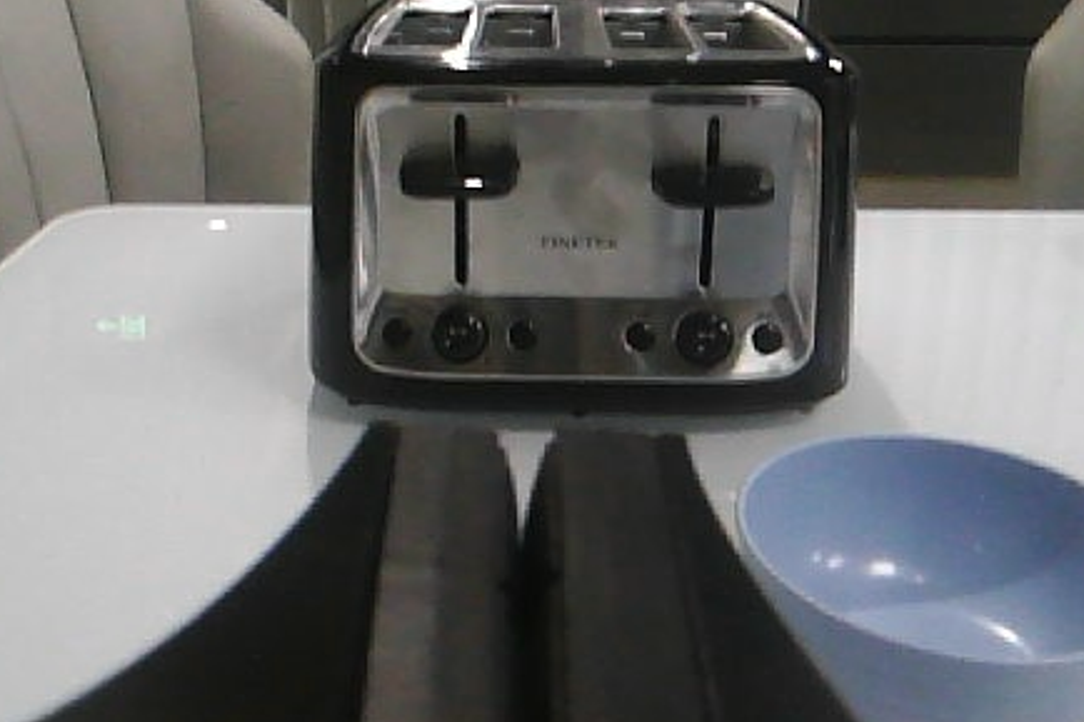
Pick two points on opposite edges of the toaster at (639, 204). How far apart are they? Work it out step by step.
Real span ≈ 24.9 cm
Edge pixels: (312, 199), (851, 208)
Apparent span = √((851 − 312)² + (208 − 199)²) = 539 px
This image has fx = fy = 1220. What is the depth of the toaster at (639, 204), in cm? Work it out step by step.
Depth = focal length × real span ÷ apparent span = 1220 × 24.9 ÷ 539 = 56.4 cm
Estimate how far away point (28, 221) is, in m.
1.40
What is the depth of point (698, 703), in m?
0.08
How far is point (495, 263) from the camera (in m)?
0.57
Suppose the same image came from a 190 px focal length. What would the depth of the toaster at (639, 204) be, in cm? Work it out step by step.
Depth = focal length × real span ÷ apparent span = 190 × 24.9 ÷ 539 = 8.8 cm
